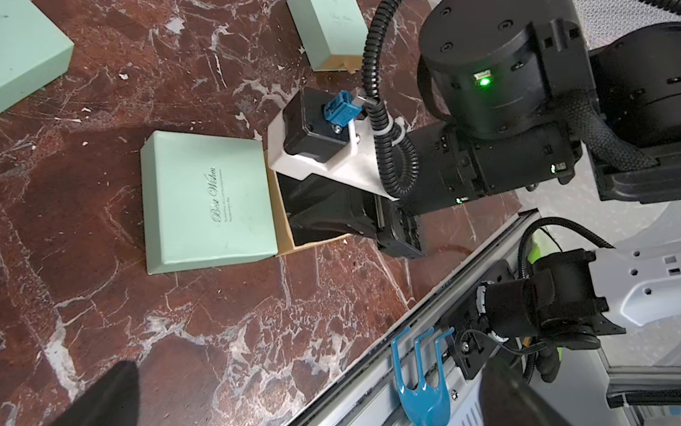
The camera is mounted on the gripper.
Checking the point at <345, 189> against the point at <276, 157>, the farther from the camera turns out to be the point at <345, 189>.
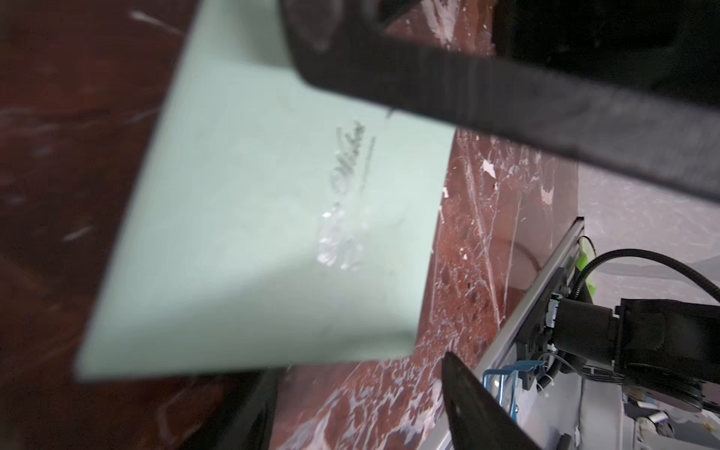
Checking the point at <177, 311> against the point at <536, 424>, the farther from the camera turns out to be the point at <536, 424>.
